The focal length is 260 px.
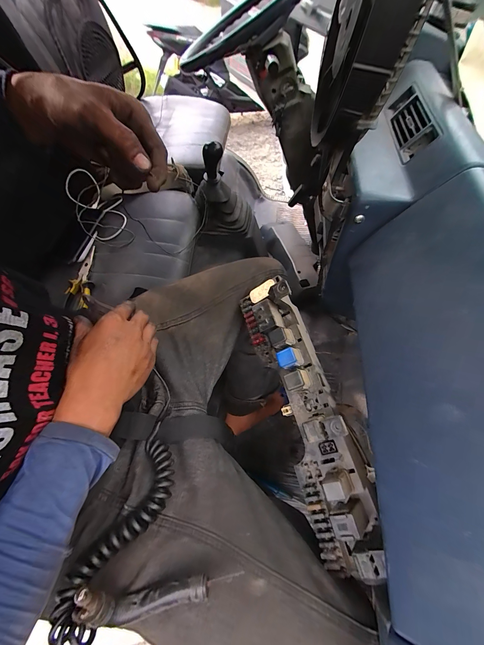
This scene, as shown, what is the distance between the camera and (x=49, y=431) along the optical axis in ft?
0.760

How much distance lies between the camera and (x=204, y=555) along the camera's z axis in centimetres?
28.2

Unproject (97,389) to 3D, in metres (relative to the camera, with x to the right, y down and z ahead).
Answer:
(-0.147, 0.069, 0.265)

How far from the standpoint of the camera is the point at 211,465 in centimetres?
34.5

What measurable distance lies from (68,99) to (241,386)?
563mm

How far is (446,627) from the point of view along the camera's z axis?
0.575 ft

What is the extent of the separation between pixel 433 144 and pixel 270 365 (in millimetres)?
375

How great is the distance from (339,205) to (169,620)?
0.520 metres

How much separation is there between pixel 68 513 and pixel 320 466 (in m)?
0.287

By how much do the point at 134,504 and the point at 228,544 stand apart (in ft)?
0.381

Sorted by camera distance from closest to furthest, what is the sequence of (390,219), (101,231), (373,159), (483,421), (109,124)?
1. (483,421)
2. (109,124)
3. (390,219)
4. (373,159)
5. (101,231)

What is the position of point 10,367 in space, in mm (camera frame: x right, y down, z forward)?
(-197, 39, 221)

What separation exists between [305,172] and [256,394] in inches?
28.73

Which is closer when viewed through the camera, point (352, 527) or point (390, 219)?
point (352, 527)

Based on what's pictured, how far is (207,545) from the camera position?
0.286 metres

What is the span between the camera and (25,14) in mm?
623

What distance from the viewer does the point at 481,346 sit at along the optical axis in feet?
0.712

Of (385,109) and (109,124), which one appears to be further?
(385,109)

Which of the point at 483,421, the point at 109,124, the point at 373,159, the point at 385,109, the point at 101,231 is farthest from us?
the point at 101,231

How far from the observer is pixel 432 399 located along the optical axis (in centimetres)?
23.2

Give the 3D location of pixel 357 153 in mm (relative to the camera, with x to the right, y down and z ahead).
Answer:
(176, -258, 396)

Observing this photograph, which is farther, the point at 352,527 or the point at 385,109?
the point at 385,109

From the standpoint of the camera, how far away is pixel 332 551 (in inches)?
12.33
